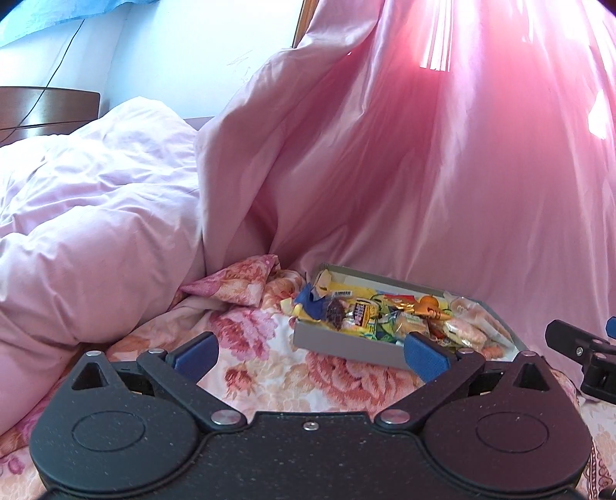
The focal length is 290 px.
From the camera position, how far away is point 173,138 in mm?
543

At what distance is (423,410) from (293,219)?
1.490ft

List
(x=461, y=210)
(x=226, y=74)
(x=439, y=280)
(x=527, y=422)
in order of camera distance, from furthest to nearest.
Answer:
(x=226, y=74), (x=439, y=280), (x=461, y=210), (x=527, y=422)

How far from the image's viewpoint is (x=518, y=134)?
43.1 cm

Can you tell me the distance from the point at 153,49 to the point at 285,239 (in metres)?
1.02

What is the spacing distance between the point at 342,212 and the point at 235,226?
26.2cm

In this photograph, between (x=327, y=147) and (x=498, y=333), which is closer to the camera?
(x=498, y=333)

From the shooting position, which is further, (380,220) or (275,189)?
(380,220)

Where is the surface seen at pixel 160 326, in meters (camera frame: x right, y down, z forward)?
(-0.209, 0.086, 0.355)

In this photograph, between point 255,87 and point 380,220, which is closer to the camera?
point 255,87

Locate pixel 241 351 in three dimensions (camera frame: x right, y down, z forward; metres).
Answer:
(-0.093, 0.118, 0.371)

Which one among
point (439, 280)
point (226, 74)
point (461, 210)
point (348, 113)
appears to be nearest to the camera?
point (348, 113)

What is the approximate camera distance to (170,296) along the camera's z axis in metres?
0.37

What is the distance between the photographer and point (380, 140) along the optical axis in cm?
57.3

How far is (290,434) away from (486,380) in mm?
66

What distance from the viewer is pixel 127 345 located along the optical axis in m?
0.31

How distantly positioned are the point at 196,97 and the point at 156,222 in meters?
0.65

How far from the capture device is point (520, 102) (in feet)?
1.36

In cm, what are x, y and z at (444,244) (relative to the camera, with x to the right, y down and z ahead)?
(25.0, -3.8, 49.9)

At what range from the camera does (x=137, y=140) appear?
0.49 m

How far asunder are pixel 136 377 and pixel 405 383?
1.092 ft

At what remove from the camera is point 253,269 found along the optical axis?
17.44 inches

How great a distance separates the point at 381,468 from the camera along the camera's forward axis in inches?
1.78
